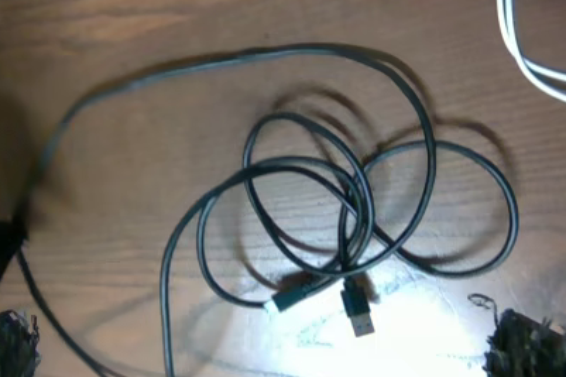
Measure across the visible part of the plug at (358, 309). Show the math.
Actual span ~ 3.6 cm
Edges: (348, 278), (366, 333)
Span in pixels = sqrt((366 - 348)**2 + (333 - 278)**2) = 58 px
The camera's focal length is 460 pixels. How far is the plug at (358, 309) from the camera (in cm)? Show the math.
Distance = focal length * actual span / span in pixels = 460 * 3.6 / 58 = 28.6 cm
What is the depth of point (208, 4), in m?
0.292
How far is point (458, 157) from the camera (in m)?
0.264
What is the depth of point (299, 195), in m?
0.297
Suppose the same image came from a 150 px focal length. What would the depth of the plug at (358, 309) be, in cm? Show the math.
Distance = focal length * actual span / span in pixels = 150 * 3.6 / 58 = 9.3 cm
